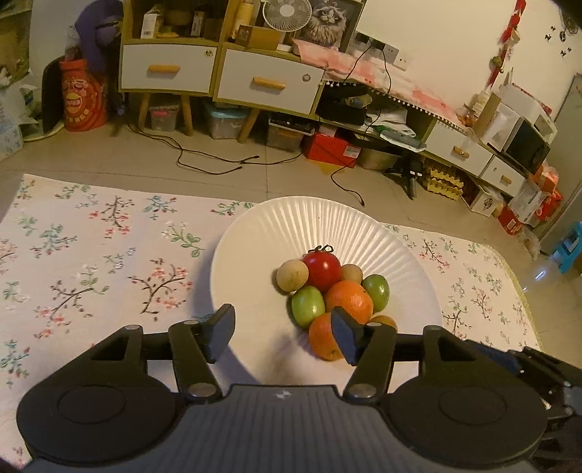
sensor-to-spot at pixel (514, 288) distance: 350 mm
the spot at pixel (331, 187) observed depth: 992 mm
camera-to-spot at pixel (326, 57) distance: 800 mm
sensor-to-spot at pixel (483, 163) distance: 1093 mm
camera range to the spot at pixel (196, 192): 790 mm
range to the spot at pixel (499, 234): 1276 mm
distance the spot at pixel (499, 234) to the spot at pixel (326, 57): 1405 mm
